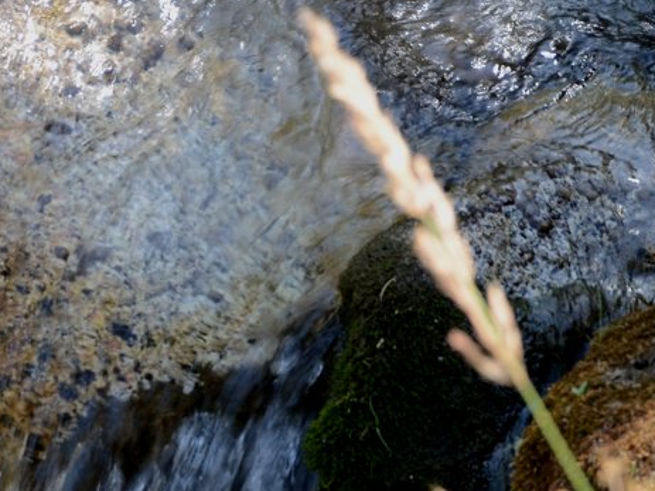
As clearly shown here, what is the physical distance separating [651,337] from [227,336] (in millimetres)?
1341

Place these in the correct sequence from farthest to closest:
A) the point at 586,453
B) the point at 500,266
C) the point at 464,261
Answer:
1. the point at 500,266
2. the point at 586,453
3. the point at 464,261

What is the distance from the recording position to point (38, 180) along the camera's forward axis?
3867mm

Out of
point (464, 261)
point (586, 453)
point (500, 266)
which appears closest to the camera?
point (464, 261)

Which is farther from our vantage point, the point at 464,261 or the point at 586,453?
the point at 586,453

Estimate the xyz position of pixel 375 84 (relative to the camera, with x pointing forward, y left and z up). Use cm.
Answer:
(410, -13, 45)

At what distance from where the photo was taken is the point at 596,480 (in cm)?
242

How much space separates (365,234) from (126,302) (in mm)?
651

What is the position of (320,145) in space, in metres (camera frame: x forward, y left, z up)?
(3.99, 0.02, 0.27)

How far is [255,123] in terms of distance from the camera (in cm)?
400

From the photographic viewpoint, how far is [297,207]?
3904 millimetres

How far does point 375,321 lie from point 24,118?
1206 millimetres

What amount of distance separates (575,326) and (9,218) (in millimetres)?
1490

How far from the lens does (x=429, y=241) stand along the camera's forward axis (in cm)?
114

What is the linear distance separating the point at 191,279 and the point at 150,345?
0.21 metres

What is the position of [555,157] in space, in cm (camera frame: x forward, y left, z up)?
(383, -58, 23)

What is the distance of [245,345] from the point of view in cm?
373

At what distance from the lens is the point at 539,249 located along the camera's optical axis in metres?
3.60

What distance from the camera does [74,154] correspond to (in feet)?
12.8

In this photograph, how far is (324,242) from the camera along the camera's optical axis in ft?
12.6

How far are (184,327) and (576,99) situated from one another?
4.08ft
